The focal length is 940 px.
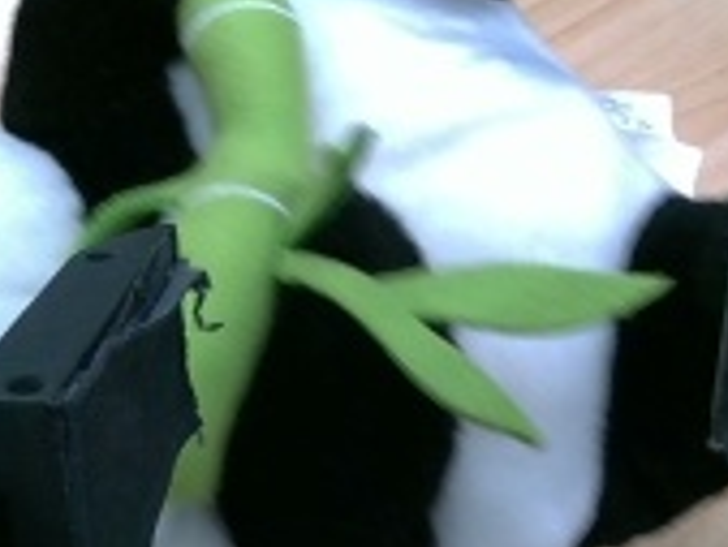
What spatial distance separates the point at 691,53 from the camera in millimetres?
309

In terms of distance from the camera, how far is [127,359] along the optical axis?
3.17 inches

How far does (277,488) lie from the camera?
0.492 feet

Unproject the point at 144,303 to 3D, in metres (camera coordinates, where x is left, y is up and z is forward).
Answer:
(0.021, -0.003, 0.089)

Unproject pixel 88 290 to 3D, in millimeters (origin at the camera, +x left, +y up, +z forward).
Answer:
(26, -2, 87)

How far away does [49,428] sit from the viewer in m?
0.070

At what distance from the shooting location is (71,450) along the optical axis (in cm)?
7.1

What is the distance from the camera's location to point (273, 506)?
5.94 inches

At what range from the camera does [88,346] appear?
3.04 inches

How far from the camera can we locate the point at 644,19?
315 mm

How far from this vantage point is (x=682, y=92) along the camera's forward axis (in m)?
0.300
